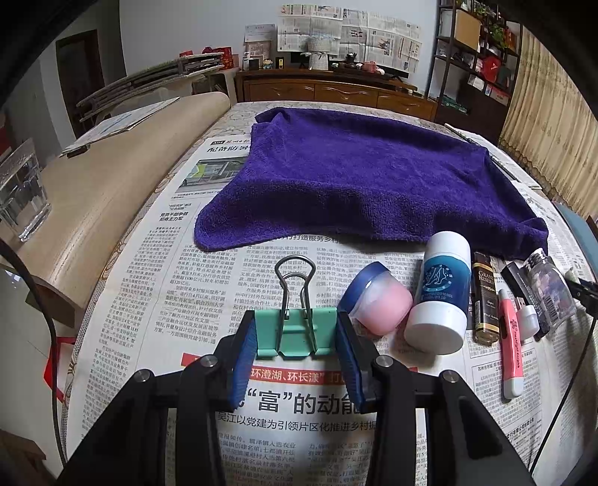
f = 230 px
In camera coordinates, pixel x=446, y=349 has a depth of 9.9 centimetres.
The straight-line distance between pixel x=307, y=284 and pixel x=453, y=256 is 9.4 centimetres.
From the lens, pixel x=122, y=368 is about 10.1 centimetres away.
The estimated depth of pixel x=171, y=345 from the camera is 11.5 centimetres.
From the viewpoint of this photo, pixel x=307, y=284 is 14.4 centimetres away.
